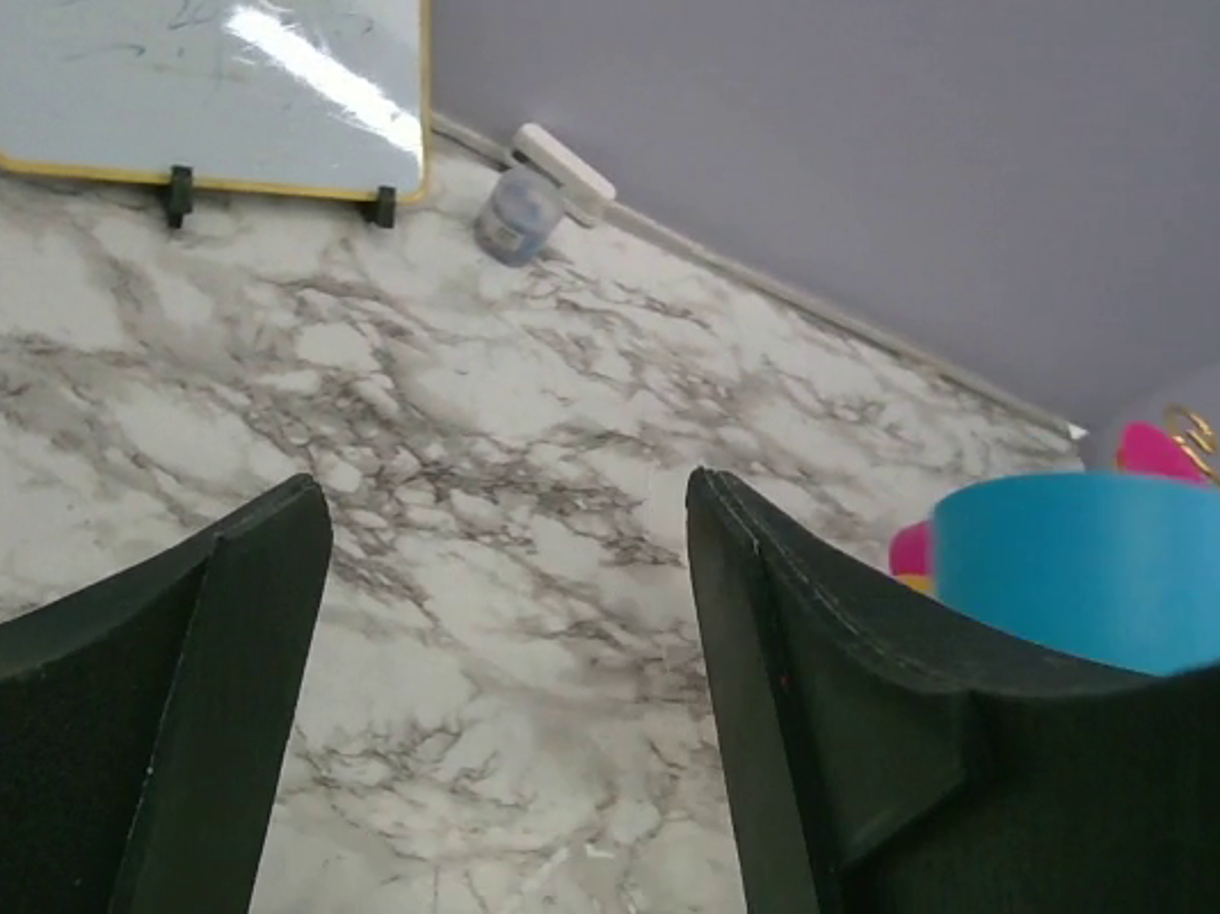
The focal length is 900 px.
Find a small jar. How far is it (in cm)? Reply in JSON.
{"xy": [524, 211], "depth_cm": 70.2}
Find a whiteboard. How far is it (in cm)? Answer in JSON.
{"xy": [213, 23], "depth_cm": 59.5}
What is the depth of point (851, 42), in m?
0.714
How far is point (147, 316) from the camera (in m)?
0.552
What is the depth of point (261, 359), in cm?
57.3
